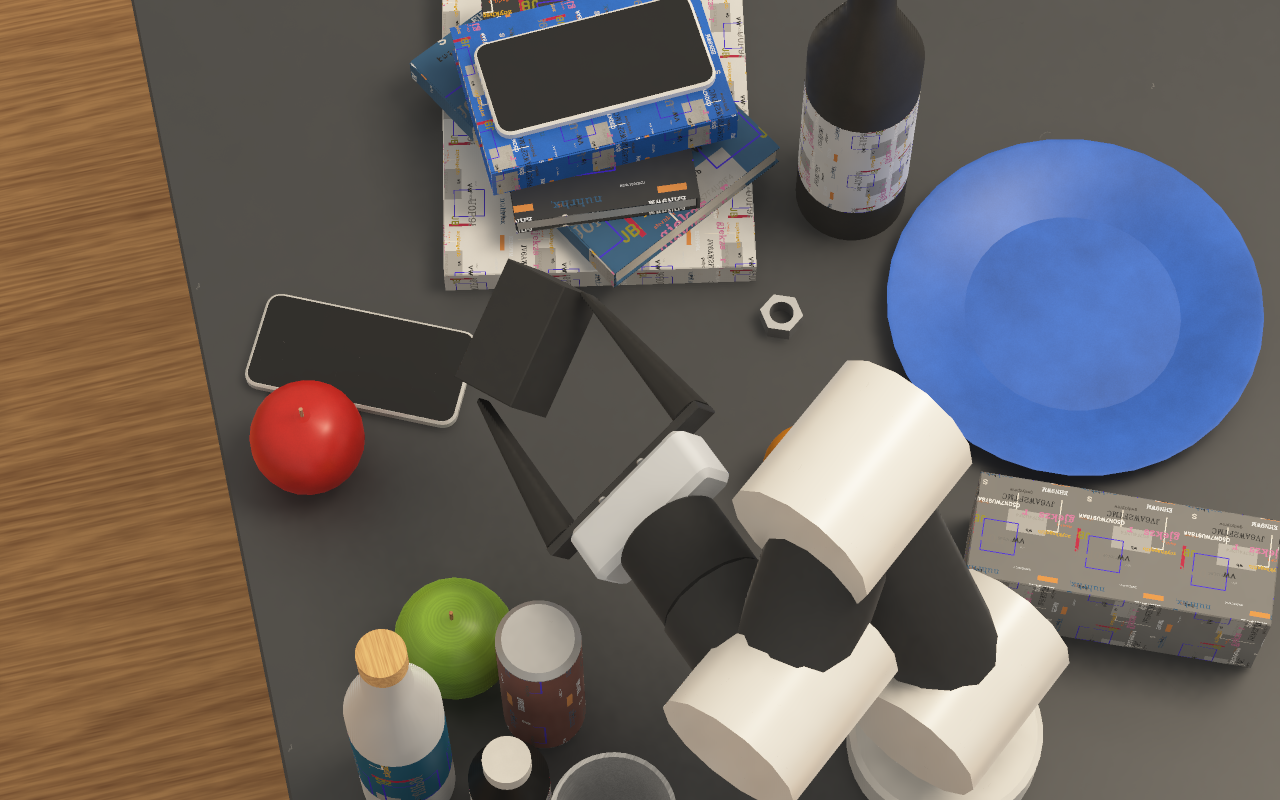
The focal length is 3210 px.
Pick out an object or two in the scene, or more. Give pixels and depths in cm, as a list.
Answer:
- nut (781, 306): 219.2 cm
- plate (1075, 306): 219.4 cm

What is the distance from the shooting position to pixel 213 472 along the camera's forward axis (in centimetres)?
283.4

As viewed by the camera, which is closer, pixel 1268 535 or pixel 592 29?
pixel 1268 535

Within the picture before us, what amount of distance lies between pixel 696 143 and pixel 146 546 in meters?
0.838

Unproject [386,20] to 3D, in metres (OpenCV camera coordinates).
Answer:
(-0.181, -0.271, 2.296)

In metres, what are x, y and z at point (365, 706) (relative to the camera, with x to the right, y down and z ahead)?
(-0.162, 0.181, 1.897)

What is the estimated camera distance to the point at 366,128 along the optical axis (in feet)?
7.412

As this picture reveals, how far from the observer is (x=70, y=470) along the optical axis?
283.5 centimetres

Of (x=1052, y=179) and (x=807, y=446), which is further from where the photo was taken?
(x=1052, y=179)

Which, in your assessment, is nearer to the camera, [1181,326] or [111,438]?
[1181,326]

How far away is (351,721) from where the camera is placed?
6.296ft

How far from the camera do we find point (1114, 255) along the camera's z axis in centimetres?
221.0

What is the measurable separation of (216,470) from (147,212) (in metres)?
0.270

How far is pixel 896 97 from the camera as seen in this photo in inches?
80.82

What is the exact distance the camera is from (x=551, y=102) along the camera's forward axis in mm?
2155

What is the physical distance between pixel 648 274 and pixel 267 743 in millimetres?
730

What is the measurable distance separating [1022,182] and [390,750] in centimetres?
62.9

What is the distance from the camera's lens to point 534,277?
6.489ft
